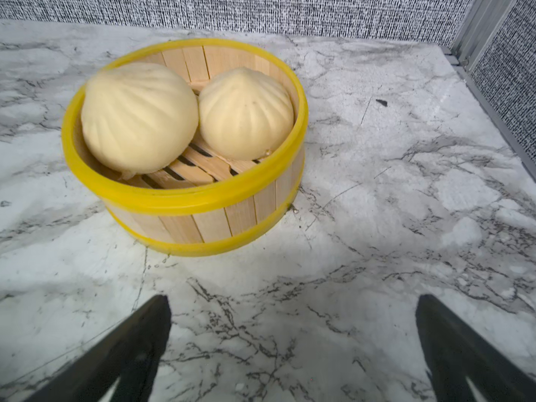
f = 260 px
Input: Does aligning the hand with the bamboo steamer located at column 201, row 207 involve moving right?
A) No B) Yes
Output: A
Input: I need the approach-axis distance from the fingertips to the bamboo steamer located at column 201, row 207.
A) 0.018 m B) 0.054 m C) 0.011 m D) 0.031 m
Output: B
